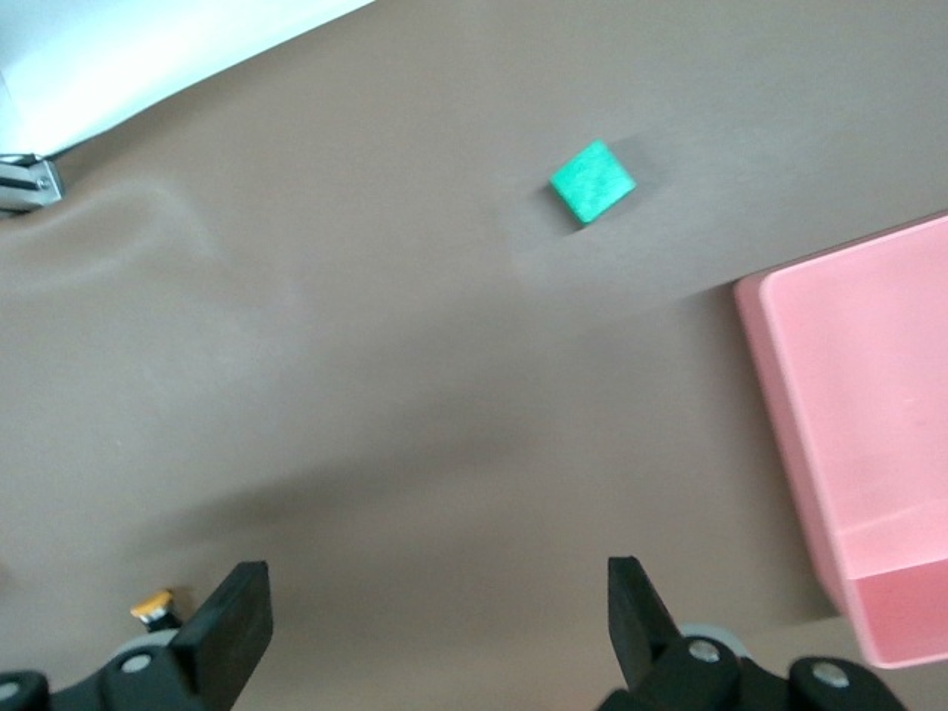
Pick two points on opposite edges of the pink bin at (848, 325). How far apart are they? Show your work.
Physical size ≈ 31.5 cm
Edge pixels: (842, 248), (842, 611)
Size in the image = 611 − 248 = 363 px
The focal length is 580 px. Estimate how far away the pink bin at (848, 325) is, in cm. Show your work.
Distance = focal length × physical size ÷ size in the image = 580 × 31.5 ÷ 363 = 50.3 cm
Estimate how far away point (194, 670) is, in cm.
11.2
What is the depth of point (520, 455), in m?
0.56
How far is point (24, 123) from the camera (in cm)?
56.3
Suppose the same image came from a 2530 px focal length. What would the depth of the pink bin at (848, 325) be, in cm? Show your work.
Distance = focal length × physical size ÷ size in the image = 2530 × 31.5 ÷ 363 = 219.5 cm
